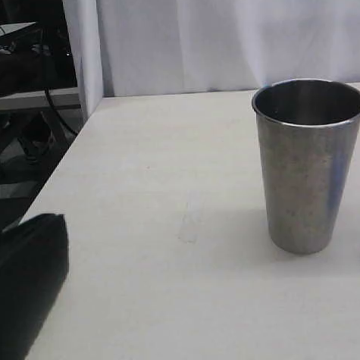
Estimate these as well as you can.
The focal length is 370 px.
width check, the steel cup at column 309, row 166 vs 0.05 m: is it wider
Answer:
Yep.
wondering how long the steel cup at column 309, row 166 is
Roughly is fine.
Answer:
About 0.15 m.
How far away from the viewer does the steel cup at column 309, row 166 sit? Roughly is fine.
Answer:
About 0.28 m.
